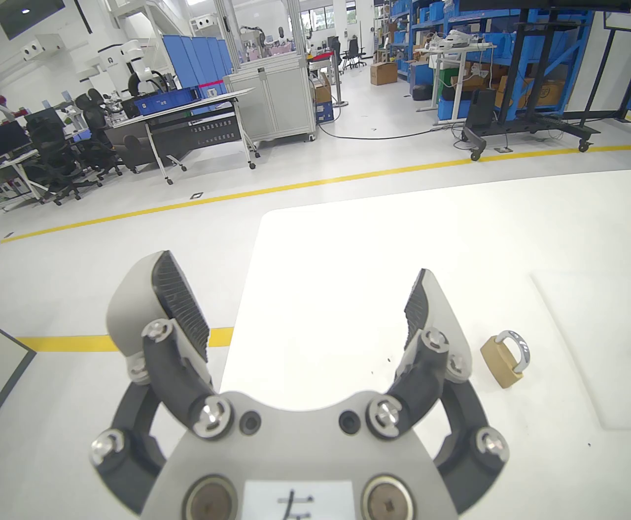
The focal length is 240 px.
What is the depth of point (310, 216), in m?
0.503
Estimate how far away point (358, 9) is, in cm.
509.5
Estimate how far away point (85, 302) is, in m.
1.436
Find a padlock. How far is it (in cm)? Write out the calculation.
Position in the image: (502, 362)
Edges: (495, 336), (521, 377)
Size in the image = sqrt((521 - 495)**2 + (377 - 336)**2) = 49 px
Physical size ~ 4.4 cm
Distance = focal length * physical size / size in the image = 240 * 4.4 / 49 = 21.6 cm
